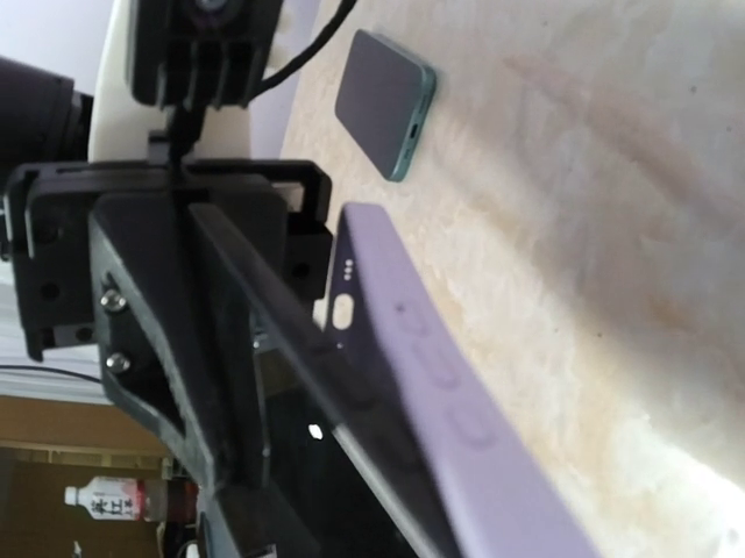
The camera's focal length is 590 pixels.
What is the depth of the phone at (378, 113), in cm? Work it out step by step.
Actual size ≈ 7.2 cm
Endpoints: (366, 153), (399, 47)
Apparent size = sqrt((399 - 366)^2 + (153 - 47)^2) = 111 px
Distance = focal length * actual size / apparent size = 590 * 7.2 / 111 = 38.3 cm
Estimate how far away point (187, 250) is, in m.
0.145
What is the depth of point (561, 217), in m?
0.211
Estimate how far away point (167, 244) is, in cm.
14.3
